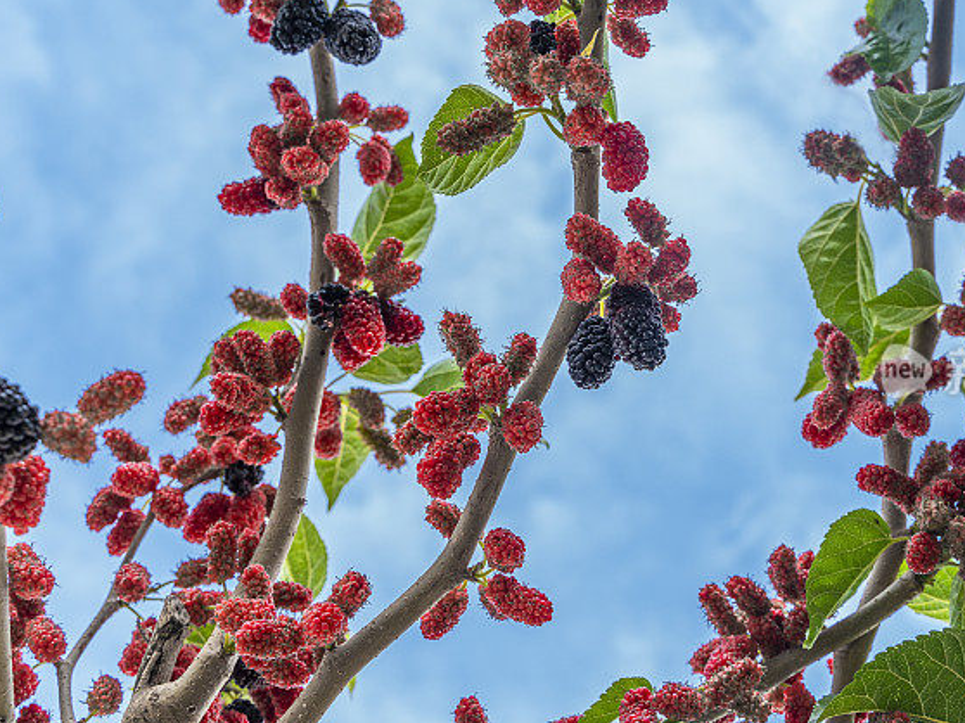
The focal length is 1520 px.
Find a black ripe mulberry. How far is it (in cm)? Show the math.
Pixel: (637, 326)
Endpoints: (625, 284), (651, 369)
Size in pixels = √((651 − 625)² + (369 − 284)²) = 89 px
Physical size ≈ 2.4 cm
Distance from the camera = focal length × physical size ÷ size in pixels = 1520 × 2.4 ÷ 89 = 41.0 cm
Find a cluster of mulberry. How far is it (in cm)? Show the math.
Pixel: (312, 151)
Endpoints: (218, 194), (407, 115)
Size in pixels = √((407 − 218)² + (194 − 115)²) = 205 px
Physical size ≈ 6.1 cm
Distance from the camera = focal length × physical size ÷ size in pixels = 1520 × 6.1 ÷ 205 = 45.2 cm
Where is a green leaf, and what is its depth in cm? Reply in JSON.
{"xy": [950, 687], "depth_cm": 41.6}
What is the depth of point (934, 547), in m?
0.403
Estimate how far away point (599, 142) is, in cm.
41.9
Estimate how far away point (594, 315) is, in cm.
43.2
